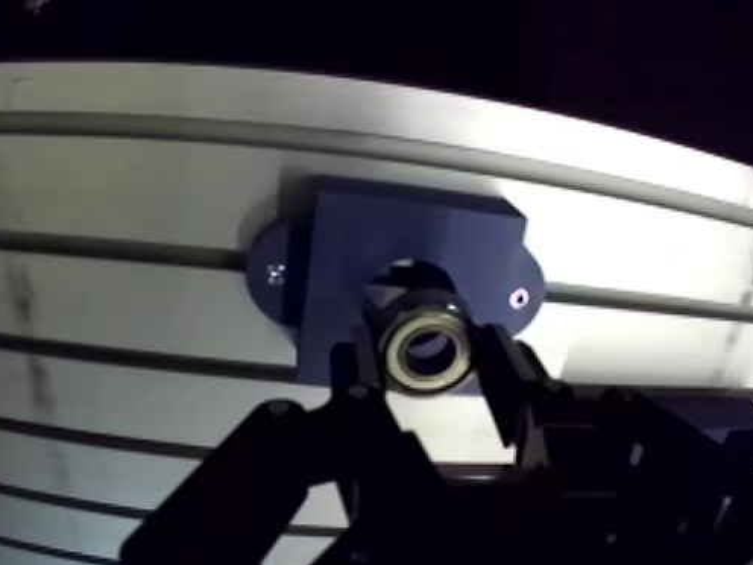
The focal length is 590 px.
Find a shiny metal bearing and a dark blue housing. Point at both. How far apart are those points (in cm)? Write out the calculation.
Shiny metal bearing: pixel (427, 348), depth ≈ 18.4 cm
Dark blue housing: pixel (401, 251), depth ≈ 20.0 cm
Offset across the image ≈ 3.3 cm
Depth offset = 20.0 - 18.4 = 1.6 cm
Straight-line distance = sqrt(offset across the image^2 + depth offset^2) = sqrt(3.3^2 + 1.6^2) = 3.7 cm
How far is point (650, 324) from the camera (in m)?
0.245
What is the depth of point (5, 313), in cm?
23.0
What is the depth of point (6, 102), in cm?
19.3
